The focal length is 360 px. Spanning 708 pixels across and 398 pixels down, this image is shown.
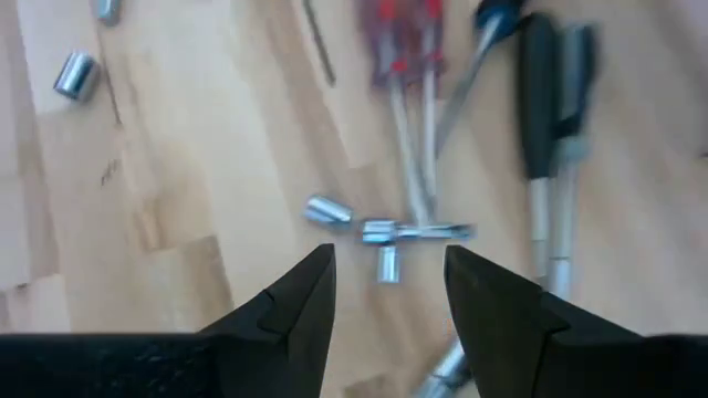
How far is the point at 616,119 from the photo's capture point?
0.28m

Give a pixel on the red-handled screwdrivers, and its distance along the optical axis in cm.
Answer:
[403,50], 25.2 cm

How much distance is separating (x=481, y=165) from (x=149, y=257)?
0.23 m

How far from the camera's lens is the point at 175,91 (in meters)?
0.24

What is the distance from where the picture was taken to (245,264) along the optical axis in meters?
0.23

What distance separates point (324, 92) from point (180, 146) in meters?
0.10

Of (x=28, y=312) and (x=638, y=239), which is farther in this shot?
(x=638, y=239)

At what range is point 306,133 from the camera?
24.9 centimetres

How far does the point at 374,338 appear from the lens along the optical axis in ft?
0.77

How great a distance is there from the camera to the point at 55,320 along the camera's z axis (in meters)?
0.22

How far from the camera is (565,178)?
261 mm

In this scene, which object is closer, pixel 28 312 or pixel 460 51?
pixel 28 312

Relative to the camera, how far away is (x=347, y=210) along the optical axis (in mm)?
234

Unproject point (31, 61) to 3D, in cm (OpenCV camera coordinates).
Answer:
(-21.5, -9.2, 23.2)

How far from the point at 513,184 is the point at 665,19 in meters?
0.20

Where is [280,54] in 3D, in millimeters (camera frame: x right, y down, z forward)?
(-56, -105, 254)

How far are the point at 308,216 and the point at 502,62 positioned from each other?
0.621ft

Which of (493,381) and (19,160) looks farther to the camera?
(19,160)
